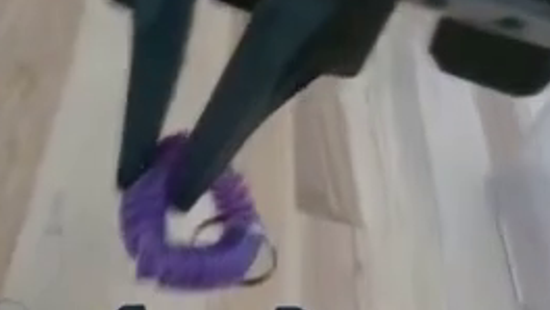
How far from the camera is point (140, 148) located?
0.151m

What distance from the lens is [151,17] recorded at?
6.05 inches

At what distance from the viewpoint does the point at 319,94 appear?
1.379 feet

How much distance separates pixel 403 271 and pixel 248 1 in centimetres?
20.5

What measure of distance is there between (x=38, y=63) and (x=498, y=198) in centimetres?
27.3

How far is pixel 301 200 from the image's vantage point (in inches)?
14.09

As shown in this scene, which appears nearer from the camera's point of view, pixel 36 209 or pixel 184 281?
pixel 184 281

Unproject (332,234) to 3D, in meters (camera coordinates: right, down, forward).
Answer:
(0.027, 0.040, 0.353)

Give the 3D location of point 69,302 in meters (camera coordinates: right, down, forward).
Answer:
(-0.084, 0.061, 0.266)

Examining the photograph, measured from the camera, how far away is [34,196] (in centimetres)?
29.2

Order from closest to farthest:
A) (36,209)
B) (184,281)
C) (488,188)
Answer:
1. (184,281)
2. (36,209)
3. (488,188)

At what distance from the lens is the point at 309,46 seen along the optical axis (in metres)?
0.163

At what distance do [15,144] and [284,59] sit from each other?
0.193 meters

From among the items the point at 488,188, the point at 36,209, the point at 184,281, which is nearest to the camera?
the point at 184,281

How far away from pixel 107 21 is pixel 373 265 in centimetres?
20.0

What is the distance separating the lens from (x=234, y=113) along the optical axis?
0.156 m

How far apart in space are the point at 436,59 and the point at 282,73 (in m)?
0.066

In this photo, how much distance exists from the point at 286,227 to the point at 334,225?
0.028 metres

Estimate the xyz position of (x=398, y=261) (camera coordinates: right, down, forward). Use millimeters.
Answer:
(61, 55, 359)

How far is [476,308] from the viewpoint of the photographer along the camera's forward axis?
35.9 cm

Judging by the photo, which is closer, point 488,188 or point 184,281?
point 184,281

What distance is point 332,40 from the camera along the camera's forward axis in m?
0.168
